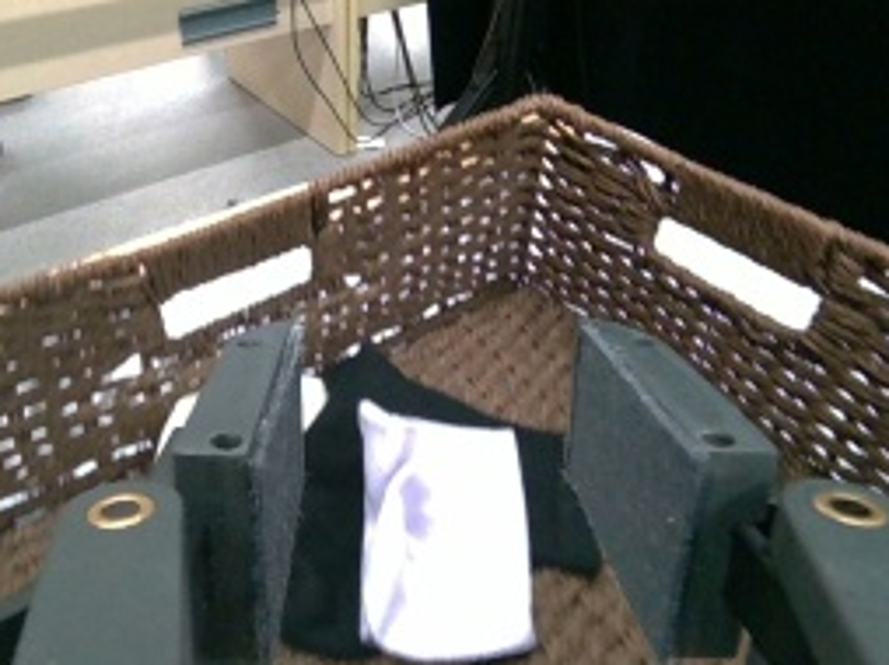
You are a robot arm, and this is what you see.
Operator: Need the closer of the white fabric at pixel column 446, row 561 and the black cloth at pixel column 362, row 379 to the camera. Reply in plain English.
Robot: It's the white fabric.
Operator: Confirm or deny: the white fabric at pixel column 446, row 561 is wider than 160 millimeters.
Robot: No.
